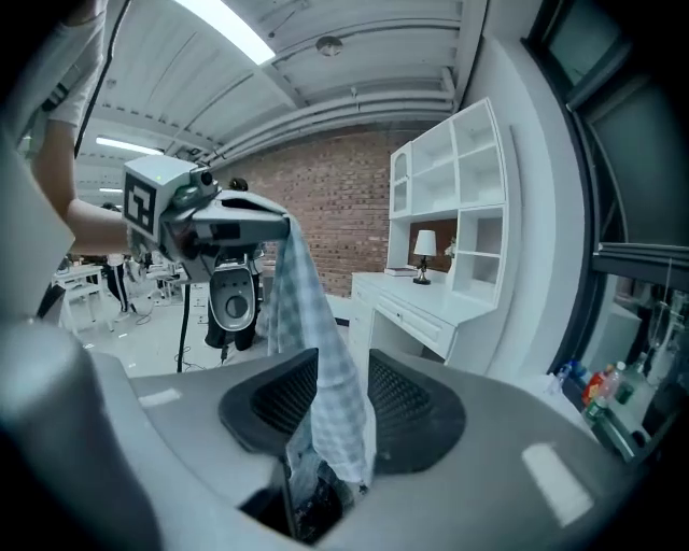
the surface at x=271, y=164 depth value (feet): 6.6
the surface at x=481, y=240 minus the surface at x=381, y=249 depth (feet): -2.8
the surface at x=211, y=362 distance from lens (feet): 3.3
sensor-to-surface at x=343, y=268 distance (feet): 6.1
